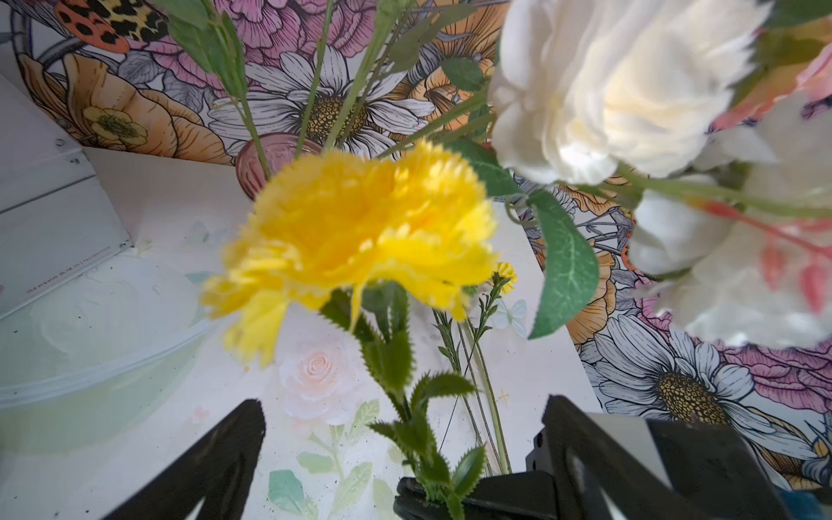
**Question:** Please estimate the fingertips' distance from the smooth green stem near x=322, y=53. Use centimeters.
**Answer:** 40.9 cm

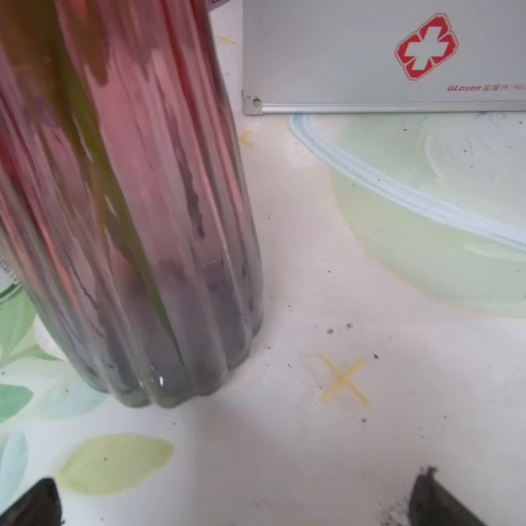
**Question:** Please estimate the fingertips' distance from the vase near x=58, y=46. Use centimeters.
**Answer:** 10.9 cm

